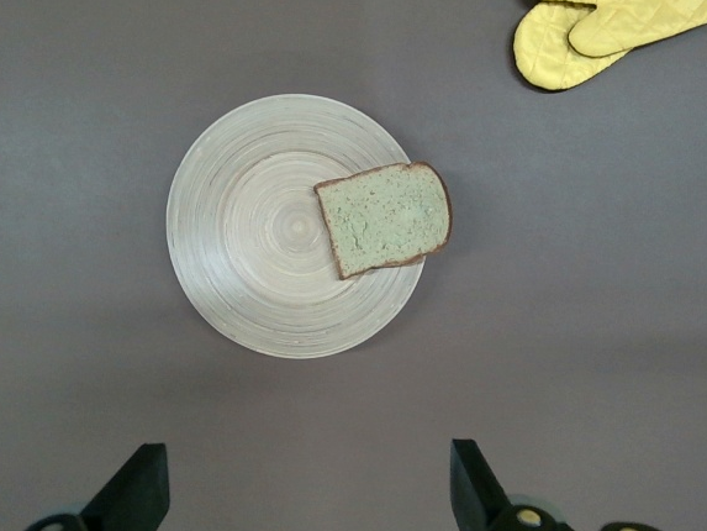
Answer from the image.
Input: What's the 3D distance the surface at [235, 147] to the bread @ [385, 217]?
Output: 7.6 in
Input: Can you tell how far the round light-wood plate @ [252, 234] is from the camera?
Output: 22.8 in
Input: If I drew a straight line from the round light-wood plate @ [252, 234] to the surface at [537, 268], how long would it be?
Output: 13.7 in
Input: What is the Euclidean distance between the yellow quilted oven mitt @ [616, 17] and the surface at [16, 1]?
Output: 27.1 in
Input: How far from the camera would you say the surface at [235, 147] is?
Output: 21.7 in
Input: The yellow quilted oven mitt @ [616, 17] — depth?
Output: 20.7 in
